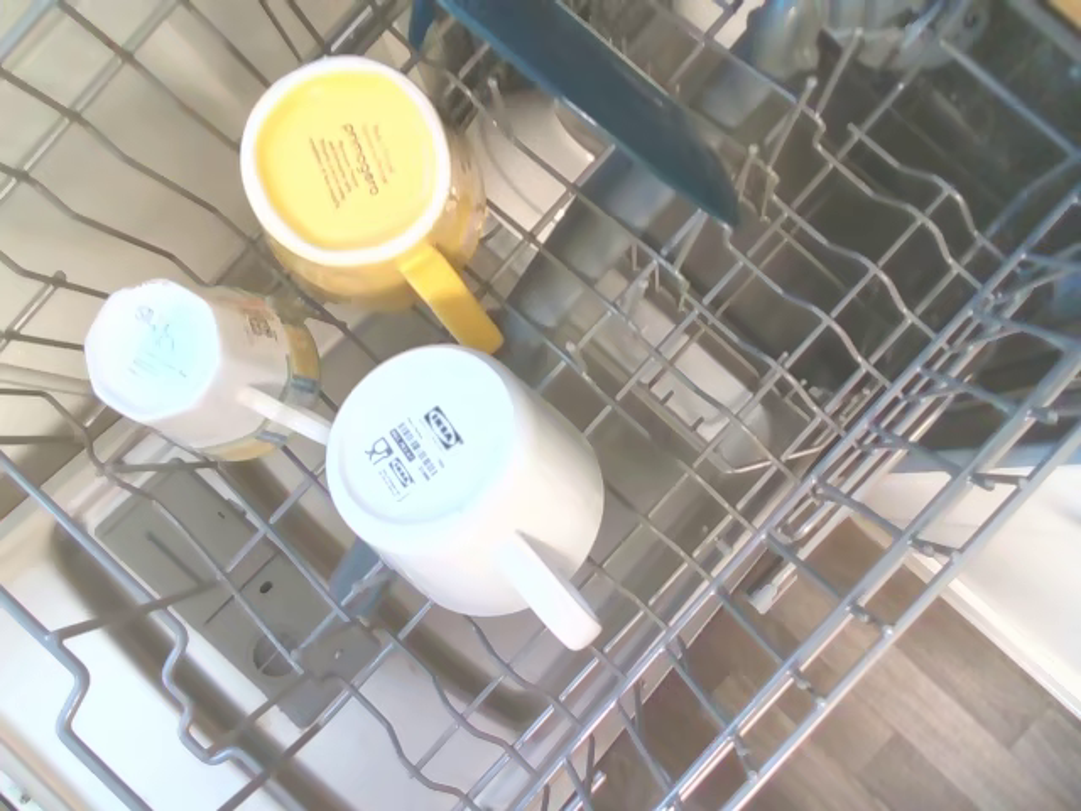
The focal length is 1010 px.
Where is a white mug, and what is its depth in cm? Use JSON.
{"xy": [465, 484], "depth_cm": 37.7}
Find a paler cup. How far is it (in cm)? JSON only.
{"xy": [184, 365], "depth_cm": 41.6}
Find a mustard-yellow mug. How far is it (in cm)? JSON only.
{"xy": [348, 168], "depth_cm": 40.2}
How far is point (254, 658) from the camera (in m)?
0.689
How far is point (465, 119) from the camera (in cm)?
50.0
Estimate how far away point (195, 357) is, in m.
0.416
